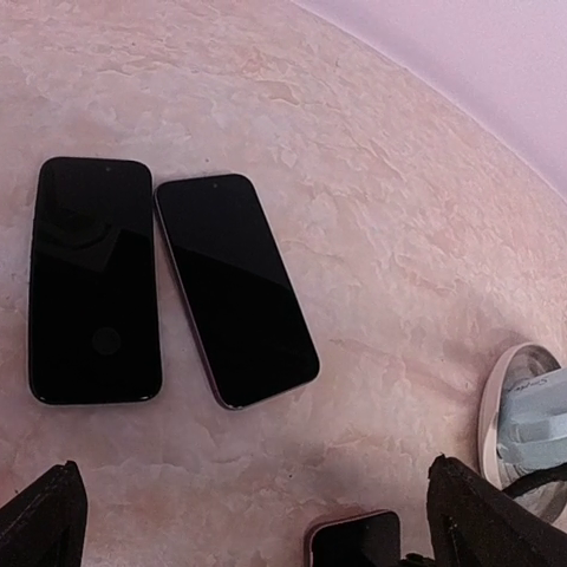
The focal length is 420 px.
Question: Forward distance along the gripper's axis, fingertips to the white saucer at (525, 360) in millimeters?
Answer: 206 millimeters

Question: Moving forward 180 millimeters along where it's aimed, does the hand stay short of the black phone at (95, 353)? Reply YES or NO.
Answer: NO

Question: What lateral offset separates the white saucer at (525, 360) from the gripper's fingertips in millimeters?
Answer: Right: 264 millimeters

